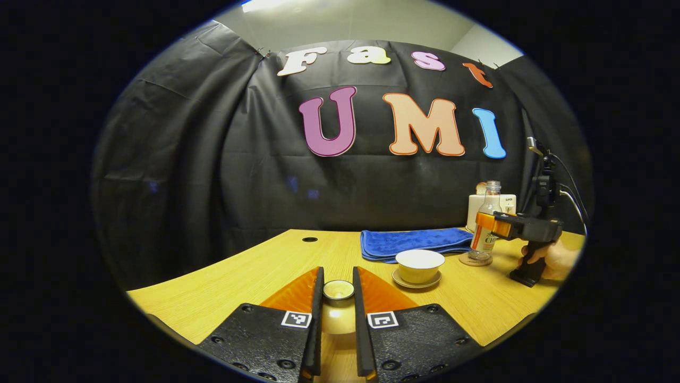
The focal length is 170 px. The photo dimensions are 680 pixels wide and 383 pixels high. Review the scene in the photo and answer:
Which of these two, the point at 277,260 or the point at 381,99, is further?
the point at 381,99

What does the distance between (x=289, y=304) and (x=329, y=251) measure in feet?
1.255

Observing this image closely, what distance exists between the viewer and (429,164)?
2.009ft

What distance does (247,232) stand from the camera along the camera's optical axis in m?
0.620

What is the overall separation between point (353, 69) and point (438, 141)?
57.0 cm

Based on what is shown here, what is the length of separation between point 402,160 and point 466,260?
0.465 meters

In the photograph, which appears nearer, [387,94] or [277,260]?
[277,260]

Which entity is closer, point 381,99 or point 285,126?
point 381,99

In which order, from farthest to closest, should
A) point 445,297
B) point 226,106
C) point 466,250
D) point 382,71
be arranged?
point 382,71, point 226,106, point 466,250, point 445,297

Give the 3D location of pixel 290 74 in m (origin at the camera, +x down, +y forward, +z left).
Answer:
(-0.712, 0.652, 0.276)

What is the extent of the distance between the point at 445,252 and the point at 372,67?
3.046 ft

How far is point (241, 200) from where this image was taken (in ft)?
1.947

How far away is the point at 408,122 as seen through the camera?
59.3 cm

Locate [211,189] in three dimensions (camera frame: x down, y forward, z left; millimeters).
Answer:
(-25, 495, 486)

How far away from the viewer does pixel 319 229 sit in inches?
28.25

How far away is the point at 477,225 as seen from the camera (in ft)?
0.940

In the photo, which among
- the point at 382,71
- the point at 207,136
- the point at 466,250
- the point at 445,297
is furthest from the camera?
the point at 382,71

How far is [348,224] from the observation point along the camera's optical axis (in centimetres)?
70.4

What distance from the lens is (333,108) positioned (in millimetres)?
596

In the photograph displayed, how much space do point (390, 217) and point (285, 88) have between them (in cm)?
84.7

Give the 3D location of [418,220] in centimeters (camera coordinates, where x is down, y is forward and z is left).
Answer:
(11.8, 65.4, -30.6)

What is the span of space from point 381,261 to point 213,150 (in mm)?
685

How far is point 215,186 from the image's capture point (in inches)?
20.19
